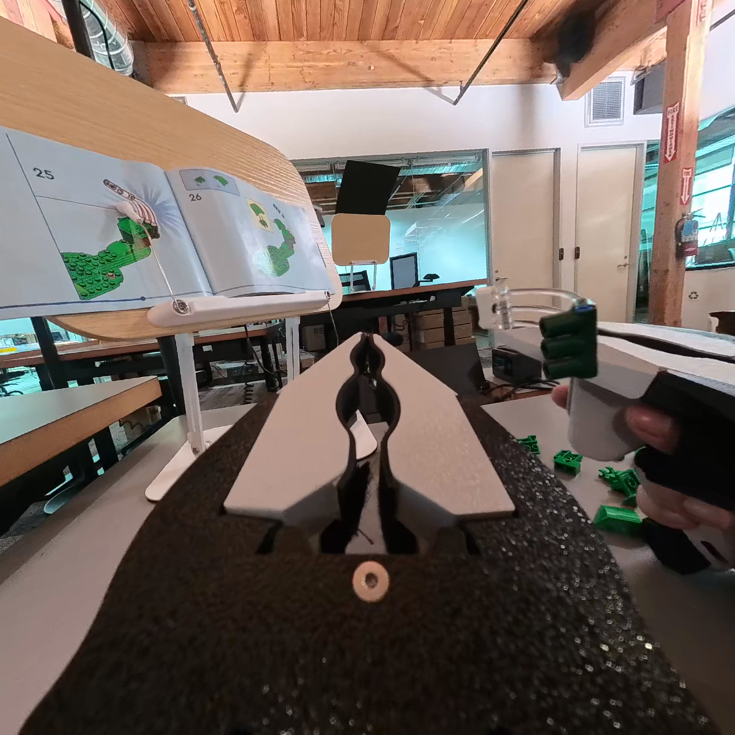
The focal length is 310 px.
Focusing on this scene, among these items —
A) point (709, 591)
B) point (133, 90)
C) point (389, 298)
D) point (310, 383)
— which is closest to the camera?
point (310, 383)

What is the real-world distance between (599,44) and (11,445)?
205.91 inches

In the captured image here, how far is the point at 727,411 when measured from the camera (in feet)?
0.339

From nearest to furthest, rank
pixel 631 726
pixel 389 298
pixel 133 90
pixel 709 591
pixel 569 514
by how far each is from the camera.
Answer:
pixel 631 726, pixel 569 514, pixel 709 591, pixel 133 90, pixel 389 298

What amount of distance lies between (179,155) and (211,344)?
1429mm

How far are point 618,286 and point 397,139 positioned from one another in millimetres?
3642

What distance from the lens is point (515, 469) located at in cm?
7.3

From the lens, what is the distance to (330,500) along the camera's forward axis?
69 millimetres

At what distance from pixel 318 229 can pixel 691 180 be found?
13.165 feet

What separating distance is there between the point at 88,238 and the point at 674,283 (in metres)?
4.161

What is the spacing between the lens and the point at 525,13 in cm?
310.0

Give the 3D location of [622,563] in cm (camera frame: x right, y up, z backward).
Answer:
(13.9, -10.7, -16.8)

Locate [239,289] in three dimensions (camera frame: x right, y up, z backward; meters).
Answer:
(-0.122, 0.075, -0.295)

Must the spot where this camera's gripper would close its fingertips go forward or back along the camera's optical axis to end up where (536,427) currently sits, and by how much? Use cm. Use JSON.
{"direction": "forward", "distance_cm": 18.5}

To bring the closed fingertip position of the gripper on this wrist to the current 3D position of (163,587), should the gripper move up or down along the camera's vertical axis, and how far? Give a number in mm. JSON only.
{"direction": "down", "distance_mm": 52}

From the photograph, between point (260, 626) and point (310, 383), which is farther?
point (310, 383)

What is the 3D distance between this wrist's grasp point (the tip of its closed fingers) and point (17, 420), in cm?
40.0

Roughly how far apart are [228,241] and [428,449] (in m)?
0.300

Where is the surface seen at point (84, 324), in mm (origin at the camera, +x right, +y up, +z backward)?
(-188, 28, -205)

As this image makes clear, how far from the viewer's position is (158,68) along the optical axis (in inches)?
116.84

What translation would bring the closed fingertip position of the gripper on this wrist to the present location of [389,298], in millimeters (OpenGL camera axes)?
(121, 369, -1553)

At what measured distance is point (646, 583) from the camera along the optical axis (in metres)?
0.156

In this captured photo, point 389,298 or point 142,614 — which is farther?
point 389,298

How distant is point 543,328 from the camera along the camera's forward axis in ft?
0.418

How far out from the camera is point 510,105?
3629 mm

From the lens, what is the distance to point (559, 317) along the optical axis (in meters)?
0.125

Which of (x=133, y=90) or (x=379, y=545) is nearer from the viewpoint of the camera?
(x=379, y=545)
